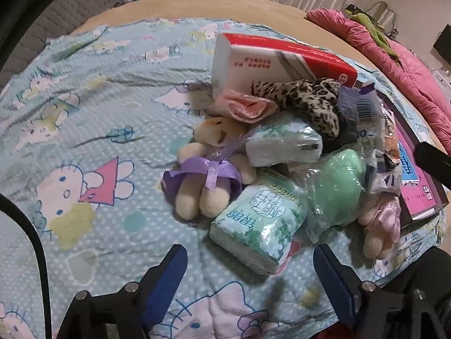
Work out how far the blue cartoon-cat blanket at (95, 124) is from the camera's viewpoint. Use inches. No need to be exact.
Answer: Its depth is about 6 inches.
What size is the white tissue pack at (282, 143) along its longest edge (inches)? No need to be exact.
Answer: close to 2 inches
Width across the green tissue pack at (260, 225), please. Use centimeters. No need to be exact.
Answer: Close to 5 centimeters.
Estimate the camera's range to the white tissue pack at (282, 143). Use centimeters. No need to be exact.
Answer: Maybe 13 centimeters.
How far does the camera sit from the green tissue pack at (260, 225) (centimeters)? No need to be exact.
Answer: Its depth is about 12 centimeters.
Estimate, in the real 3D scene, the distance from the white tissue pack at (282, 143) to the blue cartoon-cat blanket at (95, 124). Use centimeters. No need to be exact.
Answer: Roughly 19 centimeters.
